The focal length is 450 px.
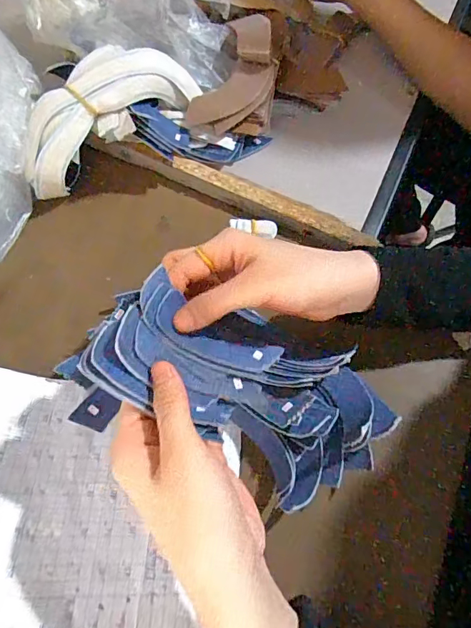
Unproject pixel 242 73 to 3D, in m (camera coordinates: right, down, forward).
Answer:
(0.007, -0.239, 0.416)

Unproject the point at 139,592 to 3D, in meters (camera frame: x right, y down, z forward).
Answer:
(-0.060, 0.177, 0.318)

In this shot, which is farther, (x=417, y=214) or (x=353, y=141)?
(x=417, y=214)

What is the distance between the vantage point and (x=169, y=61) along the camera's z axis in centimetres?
39.5

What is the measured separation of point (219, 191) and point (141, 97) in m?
0.11

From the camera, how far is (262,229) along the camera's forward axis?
40.3 cm

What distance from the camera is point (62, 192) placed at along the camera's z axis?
416 millimetres

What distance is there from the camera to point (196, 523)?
0.24 metres

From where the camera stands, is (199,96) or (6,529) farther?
(199,96)

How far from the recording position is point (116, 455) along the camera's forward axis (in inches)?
10.38

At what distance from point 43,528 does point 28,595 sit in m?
0.04

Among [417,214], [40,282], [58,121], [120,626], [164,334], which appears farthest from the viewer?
[417,214]

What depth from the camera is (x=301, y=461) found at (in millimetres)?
336

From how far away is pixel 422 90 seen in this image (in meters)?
0.47

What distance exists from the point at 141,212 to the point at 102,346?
21.3 cm

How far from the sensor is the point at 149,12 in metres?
0.40

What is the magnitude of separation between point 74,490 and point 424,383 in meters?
0.28

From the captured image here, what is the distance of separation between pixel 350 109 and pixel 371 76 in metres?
0.05

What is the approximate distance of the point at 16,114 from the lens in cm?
37.2

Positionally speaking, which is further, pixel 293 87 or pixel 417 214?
pixel 417 214

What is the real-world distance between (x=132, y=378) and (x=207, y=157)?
256 millimetres

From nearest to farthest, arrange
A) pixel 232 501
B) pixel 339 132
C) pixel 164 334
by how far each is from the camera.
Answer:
pixel 232 501, pixel 164 334, pixel 339 132

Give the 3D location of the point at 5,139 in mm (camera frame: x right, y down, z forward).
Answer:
(-195, -149, 375)
